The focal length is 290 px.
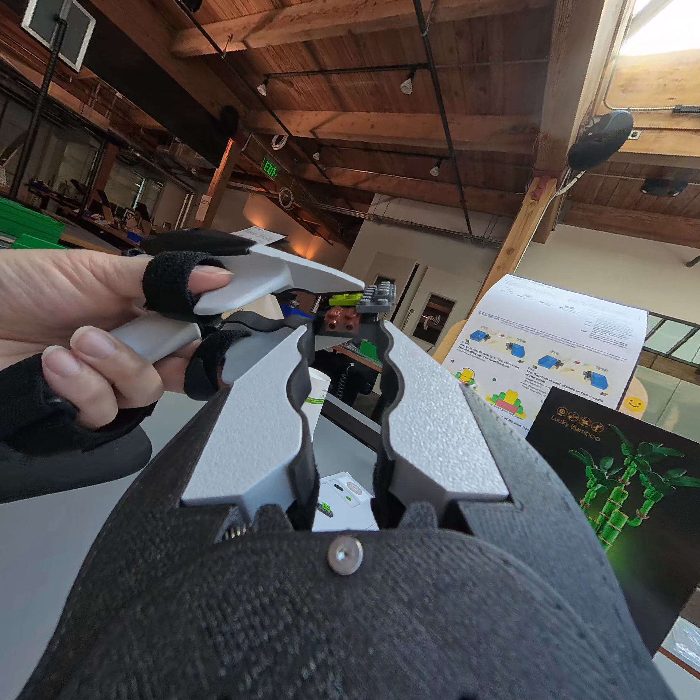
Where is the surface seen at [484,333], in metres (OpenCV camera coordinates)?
(0.282, -0.035, 0.617)

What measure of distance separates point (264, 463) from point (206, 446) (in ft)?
0.06

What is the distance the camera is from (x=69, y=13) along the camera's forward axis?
1.56 meters

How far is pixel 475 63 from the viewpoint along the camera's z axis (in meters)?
2.58

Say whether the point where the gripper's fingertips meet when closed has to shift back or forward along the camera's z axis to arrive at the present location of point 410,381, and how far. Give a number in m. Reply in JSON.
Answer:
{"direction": "back", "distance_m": 0.057}

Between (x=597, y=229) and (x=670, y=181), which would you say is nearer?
(x=670, y=181)

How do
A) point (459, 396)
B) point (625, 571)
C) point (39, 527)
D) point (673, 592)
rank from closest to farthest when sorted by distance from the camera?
point (459, 396) < point (39, 527) < point (673, 592) < point (625, 571)

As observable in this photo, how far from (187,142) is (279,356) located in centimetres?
584.9

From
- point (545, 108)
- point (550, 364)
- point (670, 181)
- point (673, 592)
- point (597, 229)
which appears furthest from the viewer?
point (597, 229)

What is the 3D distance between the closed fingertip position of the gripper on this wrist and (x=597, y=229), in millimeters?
4758

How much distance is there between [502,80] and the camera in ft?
8.56

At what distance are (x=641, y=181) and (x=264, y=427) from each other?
4.47 metres

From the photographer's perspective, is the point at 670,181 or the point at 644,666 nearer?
the point at 644,666

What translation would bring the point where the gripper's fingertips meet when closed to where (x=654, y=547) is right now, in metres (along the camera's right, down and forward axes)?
(0.329, 0.226, 0.163)

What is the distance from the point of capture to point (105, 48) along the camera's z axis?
3.40m

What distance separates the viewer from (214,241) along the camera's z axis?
0.516ft

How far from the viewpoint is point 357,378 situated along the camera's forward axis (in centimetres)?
217.0

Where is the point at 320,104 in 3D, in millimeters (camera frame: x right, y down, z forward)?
(-395, -3302, 3955)

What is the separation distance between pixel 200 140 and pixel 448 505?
19.645ft

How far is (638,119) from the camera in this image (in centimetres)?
241.1

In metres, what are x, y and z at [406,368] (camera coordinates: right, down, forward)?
(0.019, 0.006, 0.101)

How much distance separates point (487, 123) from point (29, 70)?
669.1cm

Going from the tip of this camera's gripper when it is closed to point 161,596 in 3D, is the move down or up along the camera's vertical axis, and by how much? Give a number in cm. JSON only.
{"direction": "down", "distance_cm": 5.1}

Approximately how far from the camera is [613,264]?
342.4 cm

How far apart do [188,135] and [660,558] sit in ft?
19.61

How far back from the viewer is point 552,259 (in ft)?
12.22
